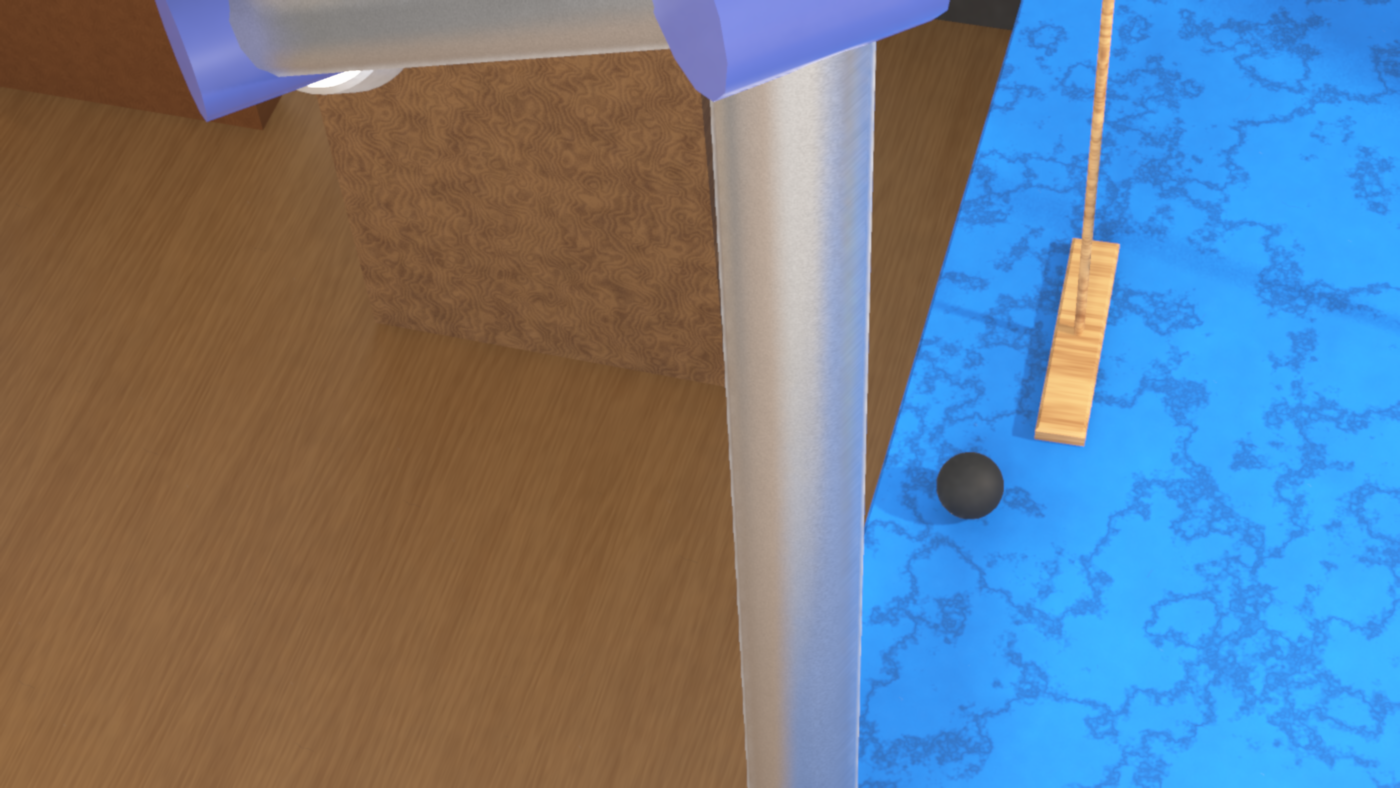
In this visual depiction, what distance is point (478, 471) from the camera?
266.4 cm

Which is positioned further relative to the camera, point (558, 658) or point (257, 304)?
point (257, 304)

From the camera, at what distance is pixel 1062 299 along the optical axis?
151.8 cm

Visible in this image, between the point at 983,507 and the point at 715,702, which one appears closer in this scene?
the point at 983,507

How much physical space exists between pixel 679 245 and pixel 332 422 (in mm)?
469

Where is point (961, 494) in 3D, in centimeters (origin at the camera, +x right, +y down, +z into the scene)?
(15.2, 5.8, 140.2)

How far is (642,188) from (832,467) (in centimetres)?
169.2

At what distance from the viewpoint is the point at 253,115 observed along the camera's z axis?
3.002m

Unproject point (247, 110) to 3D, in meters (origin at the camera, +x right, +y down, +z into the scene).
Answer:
(-0.561, -0.352, 2.998)

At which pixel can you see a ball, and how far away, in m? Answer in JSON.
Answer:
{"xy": [970, 485], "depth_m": 1.401}

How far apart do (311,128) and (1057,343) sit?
1709mm

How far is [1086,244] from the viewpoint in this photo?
4.696 ft

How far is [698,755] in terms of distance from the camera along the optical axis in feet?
7.942

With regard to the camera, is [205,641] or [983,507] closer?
[983,507]

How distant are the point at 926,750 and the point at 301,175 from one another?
1809 mm

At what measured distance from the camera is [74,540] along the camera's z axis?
2.640 m

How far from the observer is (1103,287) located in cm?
152.1

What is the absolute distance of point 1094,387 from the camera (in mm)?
1480
